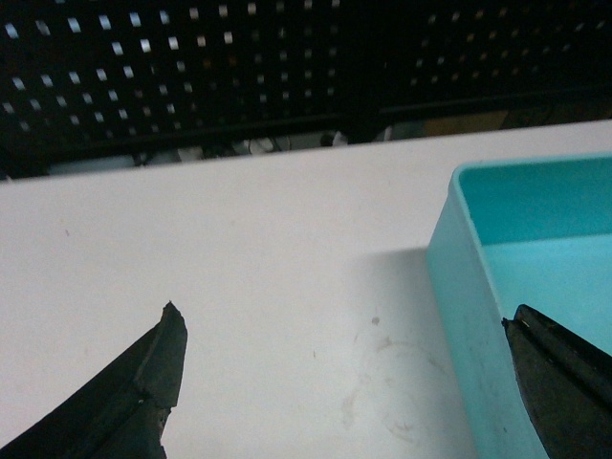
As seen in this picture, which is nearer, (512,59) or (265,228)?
(265,228)

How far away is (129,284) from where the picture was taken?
0.311 metres

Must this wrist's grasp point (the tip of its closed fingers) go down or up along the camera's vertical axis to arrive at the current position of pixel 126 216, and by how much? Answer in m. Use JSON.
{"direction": "up", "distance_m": 0.043}

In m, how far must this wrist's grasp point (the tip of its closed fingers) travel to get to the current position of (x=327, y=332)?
0.198

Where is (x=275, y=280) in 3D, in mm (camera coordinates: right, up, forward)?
(-33, -34, 314)

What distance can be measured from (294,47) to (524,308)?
0.542 meters

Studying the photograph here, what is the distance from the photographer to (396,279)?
315 mm

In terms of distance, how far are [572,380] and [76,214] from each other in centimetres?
39.1

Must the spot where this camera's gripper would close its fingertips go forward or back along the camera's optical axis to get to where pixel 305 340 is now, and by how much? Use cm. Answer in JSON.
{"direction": "forward", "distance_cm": 18.9}

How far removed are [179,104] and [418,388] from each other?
0.536 meters

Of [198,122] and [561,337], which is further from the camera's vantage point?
[198,122]

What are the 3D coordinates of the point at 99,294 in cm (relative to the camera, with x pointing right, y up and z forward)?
(-17.2, -4.4, 30.6)

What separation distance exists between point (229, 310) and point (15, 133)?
57.2 cm

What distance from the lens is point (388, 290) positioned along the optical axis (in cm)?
31.0

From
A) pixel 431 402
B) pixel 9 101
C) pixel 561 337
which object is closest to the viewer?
pixel 561 337

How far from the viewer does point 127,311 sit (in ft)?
0.983

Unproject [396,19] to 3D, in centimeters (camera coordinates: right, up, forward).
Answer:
(11.3, 31.2, 54.6)

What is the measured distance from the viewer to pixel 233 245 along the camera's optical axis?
33.1 centimetres

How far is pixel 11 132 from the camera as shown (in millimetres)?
621

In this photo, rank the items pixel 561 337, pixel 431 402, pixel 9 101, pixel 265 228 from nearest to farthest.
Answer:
pixel 561 337
pixel 431 402
pixel 265 228
pixel 9 101

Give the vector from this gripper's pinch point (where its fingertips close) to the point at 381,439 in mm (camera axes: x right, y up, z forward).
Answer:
(34, -110, 154)

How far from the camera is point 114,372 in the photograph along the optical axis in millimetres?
75

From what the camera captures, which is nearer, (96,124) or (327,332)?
(327,332)

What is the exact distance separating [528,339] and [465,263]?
0.444 ft

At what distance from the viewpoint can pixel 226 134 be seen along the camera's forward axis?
63.0cm

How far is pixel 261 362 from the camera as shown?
280 millimetres

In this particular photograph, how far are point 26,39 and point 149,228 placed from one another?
0.373m
